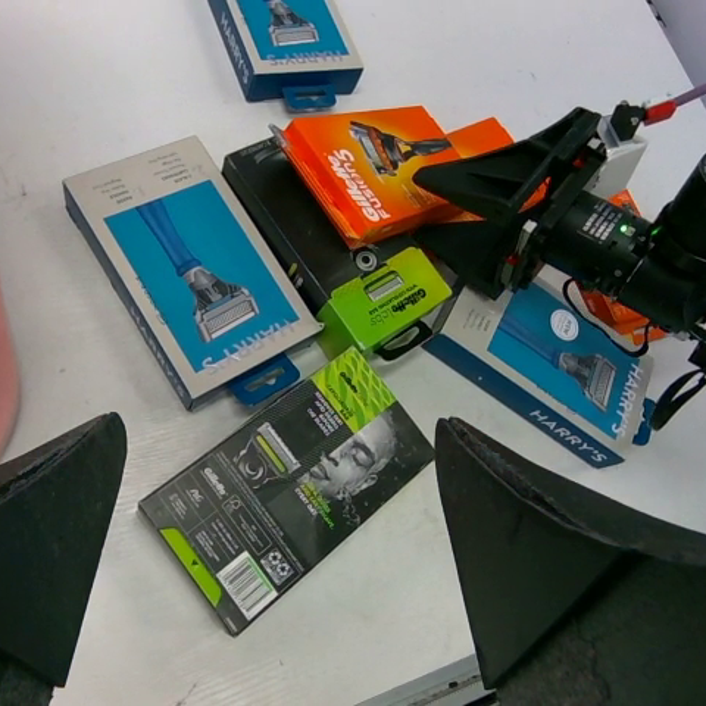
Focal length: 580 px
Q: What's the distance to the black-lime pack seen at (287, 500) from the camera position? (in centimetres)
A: The z-distance from the camera to the black-lime pack seen at (287, 500) is 36.2 cm.
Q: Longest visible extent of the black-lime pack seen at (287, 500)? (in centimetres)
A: The object referred to as the black-lime pack seen at (287, 500) is roughly 17.7 cm long.
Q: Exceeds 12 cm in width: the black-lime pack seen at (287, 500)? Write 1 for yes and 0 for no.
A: 0
